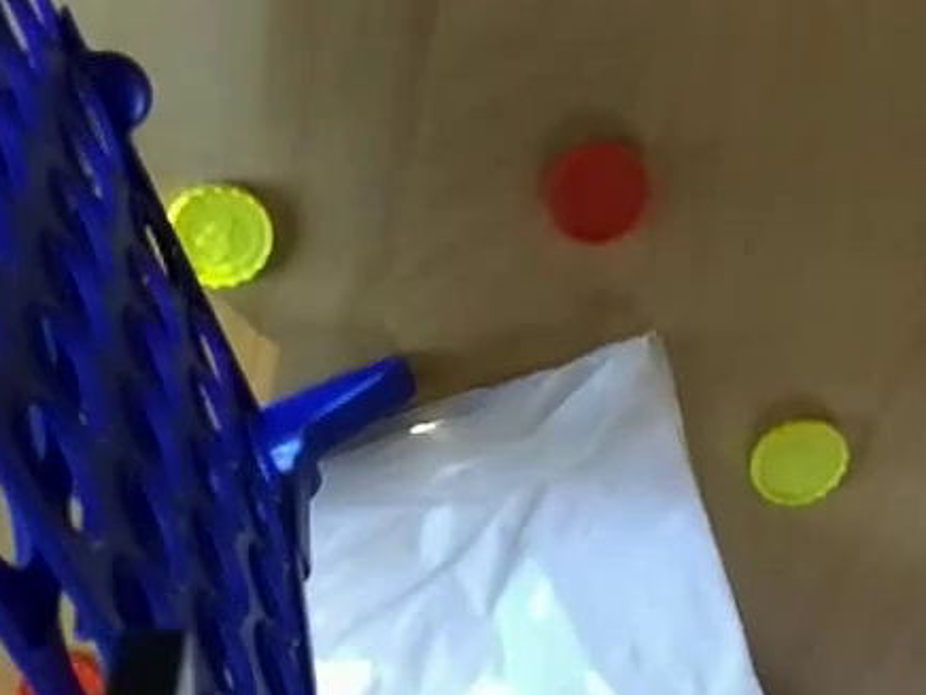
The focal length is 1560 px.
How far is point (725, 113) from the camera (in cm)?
45.4
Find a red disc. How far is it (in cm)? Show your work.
Position in the image: (595, 181)
Edges: (548, 208), (649, 175)
Apparent span = √((649 - 548)² + (208 - 175)²) = 106 px
True span ≈ 3.1 cm
Depth = focal length × true span / apparent span = 1560 × 3.1 / 106 = 45.6 cm
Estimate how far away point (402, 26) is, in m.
0.434
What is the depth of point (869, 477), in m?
0.527
